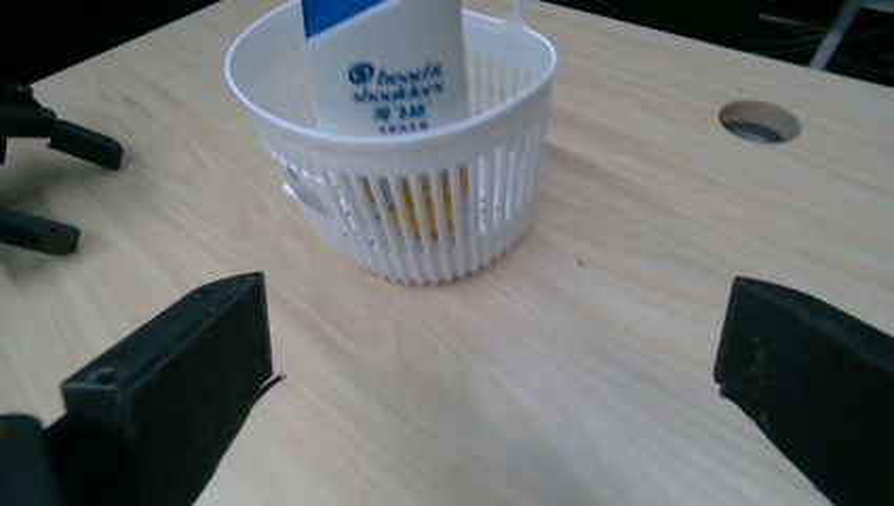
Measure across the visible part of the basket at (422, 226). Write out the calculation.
Actual span ≈ 12.5 cm
Opposite edges: (265, 144), (545, 141)
Span in the image = √((545 − 265)² + (144 − 141)²) = 280 px
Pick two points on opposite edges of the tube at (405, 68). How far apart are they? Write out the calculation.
Actual span ≈ 5.7 cm
Opposite edges: (306, 68), (464, 68)
Span in the image = 464 − 306 = 158 px
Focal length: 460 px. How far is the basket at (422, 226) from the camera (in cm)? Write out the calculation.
Distance from the camera = focal length × actual span / span in the image = 460 × 12.5 / 280 = 20.5 cm
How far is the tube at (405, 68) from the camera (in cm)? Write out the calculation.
Distance from the camera = focal length × actual span / span in the image = 460 × 5.7 / 158 = 16.6 cm
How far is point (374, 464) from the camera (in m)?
0.195
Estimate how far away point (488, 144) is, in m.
0.180
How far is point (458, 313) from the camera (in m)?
0.237
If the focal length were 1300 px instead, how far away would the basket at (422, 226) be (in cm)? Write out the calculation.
Distance from the camera = focal length × actual span / span in the image = 1300 × 12.5 / 280 = 58.0 cm
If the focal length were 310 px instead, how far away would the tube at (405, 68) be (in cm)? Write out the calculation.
Distance from the camera = focal length × actual span / span in the image = 310 × 5.7 / 158 = 11.2 cm
